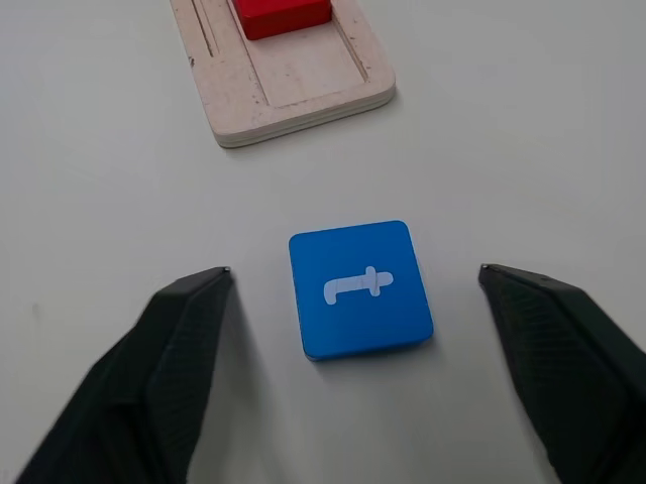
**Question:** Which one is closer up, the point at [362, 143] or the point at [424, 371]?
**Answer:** the point at [424, 371]

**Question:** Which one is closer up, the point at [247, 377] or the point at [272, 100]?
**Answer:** the point at [247, 377]

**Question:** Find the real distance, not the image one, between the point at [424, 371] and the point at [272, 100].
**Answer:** approx. 9.3 cm

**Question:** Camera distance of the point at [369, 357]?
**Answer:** approx. 10.2 cm

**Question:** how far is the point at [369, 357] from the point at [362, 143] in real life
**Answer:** approx. 6.6 cm

